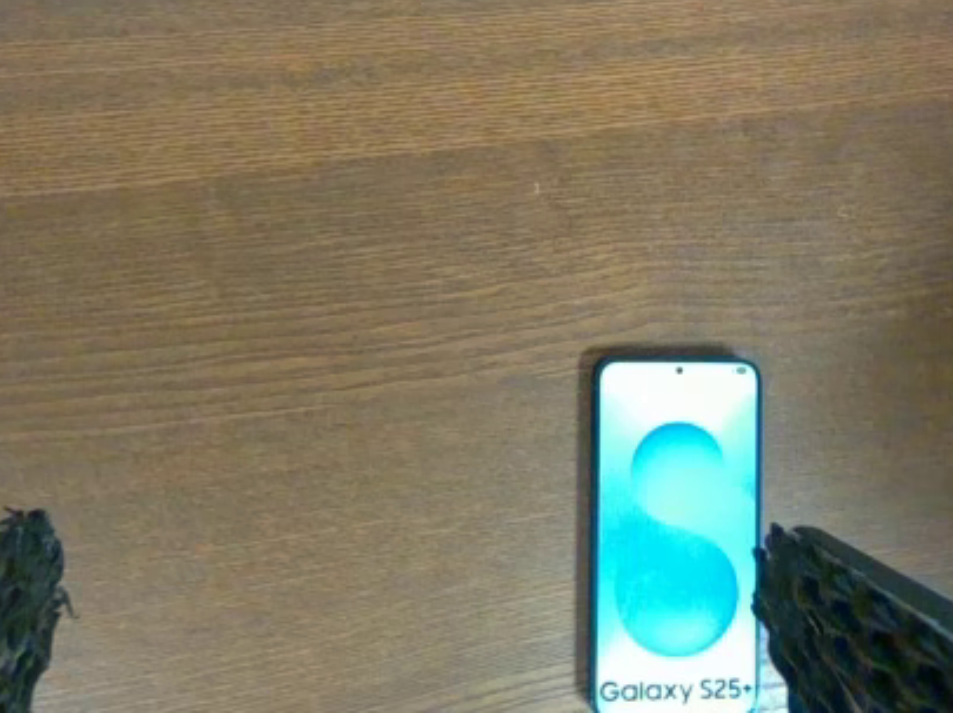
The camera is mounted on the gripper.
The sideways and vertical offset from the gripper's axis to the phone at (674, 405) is 4 inches right and 5 inches down.
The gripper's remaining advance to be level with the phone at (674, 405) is 8 inches.
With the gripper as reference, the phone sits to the right.
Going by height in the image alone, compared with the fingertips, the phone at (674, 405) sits higher.
